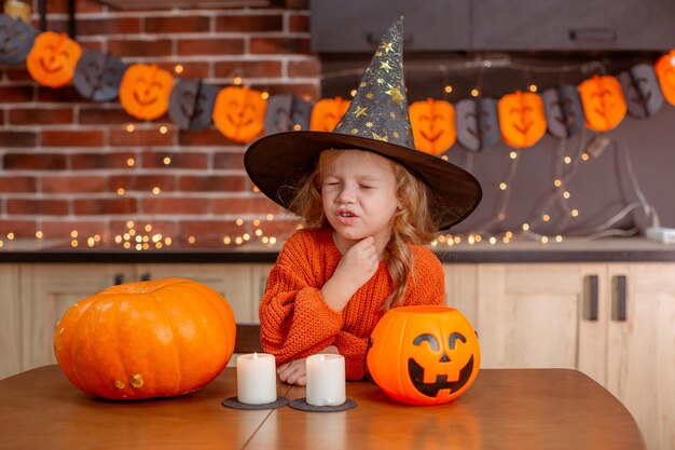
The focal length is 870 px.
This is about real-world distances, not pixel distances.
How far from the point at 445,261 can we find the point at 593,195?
0.82 metres

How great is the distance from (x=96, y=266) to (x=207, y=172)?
622mm

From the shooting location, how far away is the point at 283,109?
2938 mm

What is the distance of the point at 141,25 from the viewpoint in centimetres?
315

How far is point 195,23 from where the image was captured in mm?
3137

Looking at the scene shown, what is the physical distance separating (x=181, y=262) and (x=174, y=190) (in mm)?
592

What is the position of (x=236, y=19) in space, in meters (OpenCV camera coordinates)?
(-0.36, -0.74, 3.12)

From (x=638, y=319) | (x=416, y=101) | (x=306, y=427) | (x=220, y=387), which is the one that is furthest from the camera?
(x=416, y=101)

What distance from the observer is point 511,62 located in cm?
312

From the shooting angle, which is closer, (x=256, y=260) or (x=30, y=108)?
(x=256, y=260)

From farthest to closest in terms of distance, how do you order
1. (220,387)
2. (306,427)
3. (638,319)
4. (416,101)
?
(416,101) → (638,319) → (220,387) → (306,427)

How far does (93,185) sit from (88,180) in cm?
2

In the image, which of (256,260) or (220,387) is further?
(256,260)

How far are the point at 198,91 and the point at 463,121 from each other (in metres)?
0.91

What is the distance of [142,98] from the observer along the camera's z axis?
300 cm

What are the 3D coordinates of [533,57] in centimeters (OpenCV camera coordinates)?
(70, -60, 311)

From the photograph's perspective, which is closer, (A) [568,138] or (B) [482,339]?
(B) [482,339]

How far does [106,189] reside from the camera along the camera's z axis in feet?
10.4

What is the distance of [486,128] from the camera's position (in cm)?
292

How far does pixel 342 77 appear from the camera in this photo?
3139mm

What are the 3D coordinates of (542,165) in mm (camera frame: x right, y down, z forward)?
(738, -213, 3125)

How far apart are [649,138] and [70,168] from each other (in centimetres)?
209

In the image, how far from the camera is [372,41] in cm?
281
